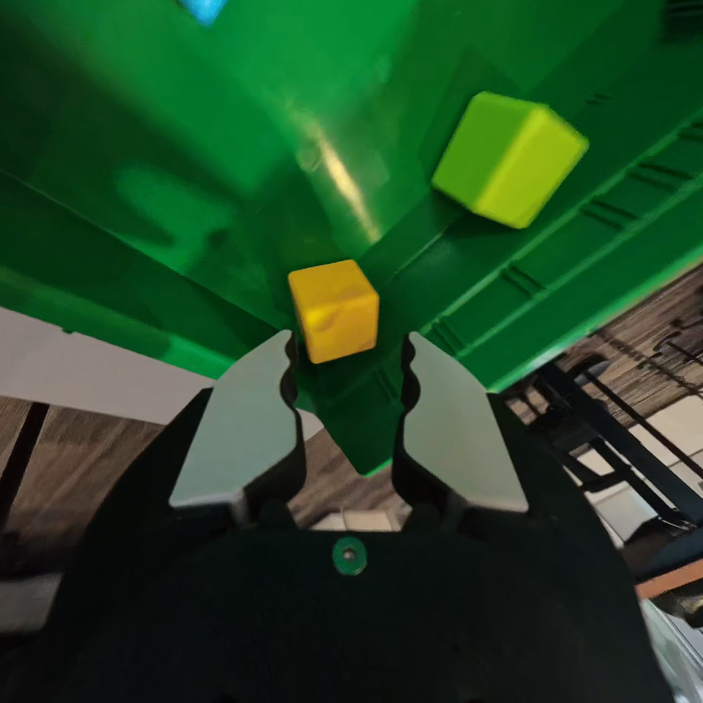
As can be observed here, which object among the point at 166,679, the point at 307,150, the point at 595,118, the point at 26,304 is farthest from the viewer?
the point at 595,118

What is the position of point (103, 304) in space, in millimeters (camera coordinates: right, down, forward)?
(-91, -17, 109)

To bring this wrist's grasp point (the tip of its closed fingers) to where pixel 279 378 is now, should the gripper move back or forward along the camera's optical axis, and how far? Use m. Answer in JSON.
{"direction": "back", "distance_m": 0.048}

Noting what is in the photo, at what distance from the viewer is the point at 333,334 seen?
14.9cm

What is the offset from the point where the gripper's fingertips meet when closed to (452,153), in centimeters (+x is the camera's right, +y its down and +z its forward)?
(5.1, -9.2, 0.2)

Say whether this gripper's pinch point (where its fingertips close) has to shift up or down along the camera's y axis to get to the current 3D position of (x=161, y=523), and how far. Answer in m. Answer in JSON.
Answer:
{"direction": "down", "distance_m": 0.041}

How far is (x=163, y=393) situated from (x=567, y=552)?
23.3 cm

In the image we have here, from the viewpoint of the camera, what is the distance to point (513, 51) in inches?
5.33

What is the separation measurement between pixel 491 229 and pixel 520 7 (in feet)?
0.29

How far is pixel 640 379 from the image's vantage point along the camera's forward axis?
3195 millimetres

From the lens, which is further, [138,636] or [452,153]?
[452,153]

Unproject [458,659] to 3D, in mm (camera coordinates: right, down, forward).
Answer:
(14, 42, 40)

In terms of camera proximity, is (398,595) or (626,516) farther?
(626,516)

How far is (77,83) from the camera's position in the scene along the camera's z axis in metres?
0.10

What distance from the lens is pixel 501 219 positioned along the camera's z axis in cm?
14.6

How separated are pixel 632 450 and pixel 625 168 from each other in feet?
4.09

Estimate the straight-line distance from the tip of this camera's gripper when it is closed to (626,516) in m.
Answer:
6.45

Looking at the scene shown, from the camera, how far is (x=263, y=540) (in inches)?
2.05

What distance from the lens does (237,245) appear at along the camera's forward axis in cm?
15.4

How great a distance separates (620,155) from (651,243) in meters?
0.05

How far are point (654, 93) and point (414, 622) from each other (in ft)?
0.79

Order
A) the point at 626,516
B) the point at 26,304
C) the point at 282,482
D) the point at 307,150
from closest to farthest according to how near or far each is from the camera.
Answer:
the point at 282,482 → the point at 26,304 → the point at 307,150 → the point at 626,516

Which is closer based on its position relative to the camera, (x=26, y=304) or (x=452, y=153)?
(x=26, y=304)

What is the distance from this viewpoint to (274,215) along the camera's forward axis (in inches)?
5.92

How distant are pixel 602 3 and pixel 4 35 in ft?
0.76

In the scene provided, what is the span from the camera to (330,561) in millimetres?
50

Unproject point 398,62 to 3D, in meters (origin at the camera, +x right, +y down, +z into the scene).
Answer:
(0.020, -0.122, 0.124)
